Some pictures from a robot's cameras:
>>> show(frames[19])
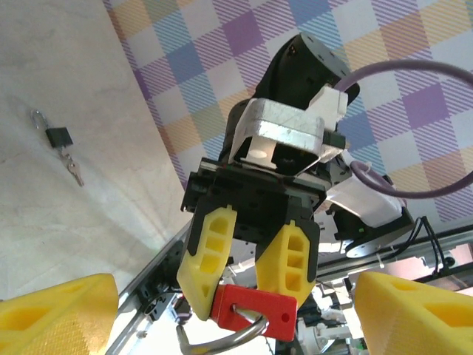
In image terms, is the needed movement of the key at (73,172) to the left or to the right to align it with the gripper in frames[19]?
right

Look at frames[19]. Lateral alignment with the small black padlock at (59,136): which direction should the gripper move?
left

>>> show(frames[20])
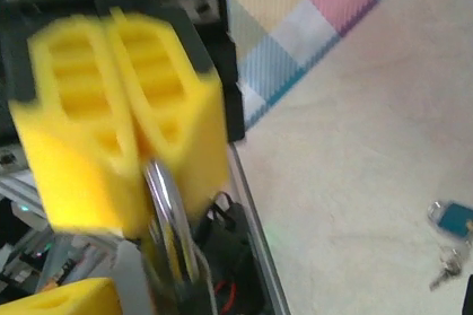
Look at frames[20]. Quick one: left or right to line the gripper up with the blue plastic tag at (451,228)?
right

